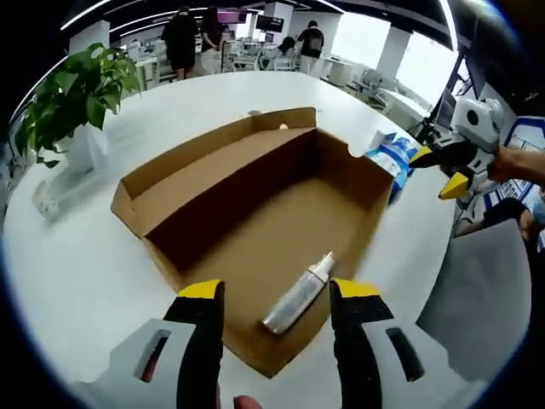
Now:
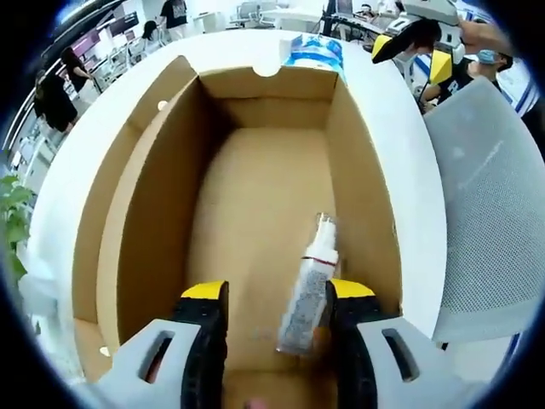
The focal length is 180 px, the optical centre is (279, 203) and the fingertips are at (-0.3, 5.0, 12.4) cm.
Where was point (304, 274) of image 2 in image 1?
[304, 280]
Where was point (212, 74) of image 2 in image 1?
[323, 133]
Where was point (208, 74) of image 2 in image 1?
[321, 132]
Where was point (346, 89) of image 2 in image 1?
[392, 194]
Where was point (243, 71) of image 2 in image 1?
[342, 144]
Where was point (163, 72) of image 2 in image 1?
[296, 109]
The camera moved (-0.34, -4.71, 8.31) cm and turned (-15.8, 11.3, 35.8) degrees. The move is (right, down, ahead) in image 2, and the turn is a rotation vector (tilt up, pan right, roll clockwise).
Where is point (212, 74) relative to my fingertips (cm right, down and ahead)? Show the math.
In image 1: (323, 133)
Lens distortion: too large to triangulate
Depth by eye ~ 14.3 cm
Right of the camera ~ -7.0 cm
Down from the camera ~ -13.5 cm
Offset = (right, down, depth) - fingertips = (-7.0, -13.5, 14.3) - (-0.3, 5.0, 12.4) = (-6.7, -18.5, 1.9) cm
Between the fingers? no
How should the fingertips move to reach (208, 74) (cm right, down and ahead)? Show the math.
In image 1: (321, 132)
Lens distortion: too large to triangulate
Depth by eye ~ 14.2 cm
Right of the camera ~ -7.4 cm
Down from the camera ~ -13.5 cm
Offset = (right, down, depth) - fingertips = (-7.4, -13.5, 14.2) - (-0.3, 5.0, 12.4) = (-7.1, -18.5, 1.8) cm
Between the fingers? no
